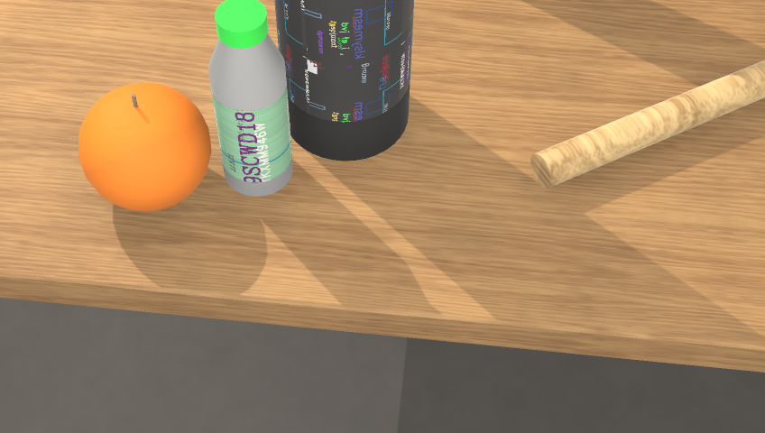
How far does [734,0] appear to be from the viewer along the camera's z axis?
88.0 centimetres

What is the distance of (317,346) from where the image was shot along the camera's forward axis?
148.7 centimetres

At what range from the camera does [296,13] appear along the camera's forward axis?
0.682m

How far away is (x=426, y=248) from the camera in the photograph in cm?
73.4

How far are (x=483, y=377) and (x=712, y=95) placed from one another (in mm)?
745

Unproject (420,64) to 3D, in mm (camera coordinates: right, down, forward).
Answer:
(28, -112, 833)

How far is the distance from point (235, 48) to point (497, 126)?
21.8 cm

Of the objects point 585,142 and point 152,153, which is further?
point 585,142

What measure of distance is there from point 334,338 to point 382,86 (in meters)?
0.807

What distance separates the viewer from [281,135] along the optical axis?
2.370 feet

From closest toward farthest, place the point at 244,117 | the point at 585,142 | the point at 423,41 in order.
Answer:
1. the point at 244,117
2. the point at 585,142
3. the point at 423,41

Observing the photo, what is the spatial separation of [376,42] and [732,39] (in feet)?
1.023

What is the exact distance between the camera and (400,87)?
748 millimetres

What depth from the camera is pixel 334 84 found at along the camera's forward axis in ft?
2.352

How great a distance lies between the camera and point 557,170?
2.452ft

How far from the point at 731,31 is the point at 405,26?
29.3cm

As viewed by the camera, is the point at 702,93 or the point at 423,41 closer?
the point at 702,93

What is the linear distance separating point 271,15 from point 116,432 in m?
0.732

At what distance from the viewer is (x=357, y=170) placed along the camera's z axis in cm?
77.2

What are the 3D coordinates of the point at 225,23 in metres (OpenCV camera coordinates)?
(-0.091, -0.111, 0.653)

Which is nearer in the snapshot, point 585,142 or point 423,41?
point 585,142

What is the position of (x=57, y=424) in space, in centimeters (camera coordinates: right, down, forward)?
(-40.5, 25.9, 141.4)

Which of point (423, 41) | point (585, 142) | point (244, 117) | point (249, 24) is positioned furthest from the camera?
point (423, 41)
